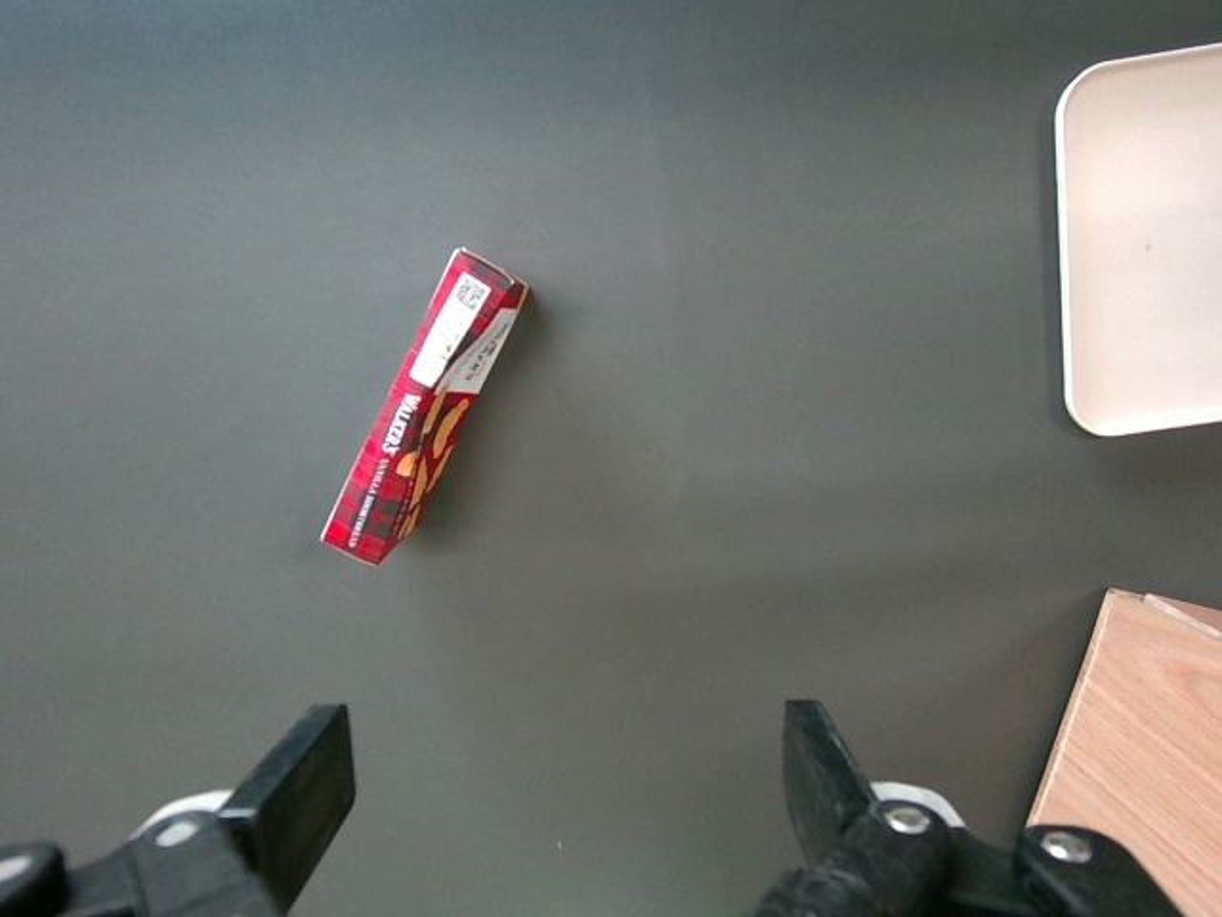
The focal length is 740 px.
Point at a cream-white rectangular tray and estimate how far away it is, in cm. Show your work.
Position in the image: (1138, 119)
Opposite edges: (1138, 58), (1138, 430)
Span in pixels = 430 - 58 = 372 px
Physical span ≈ 26.5 cm
Depth = focal length * physical span / span in pixels = 740 * 26.5 / 372 = 52.7 cm
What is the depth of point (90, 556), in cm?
58.2
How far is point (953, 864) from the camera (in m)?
0.10
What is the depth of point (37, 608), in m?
0.59
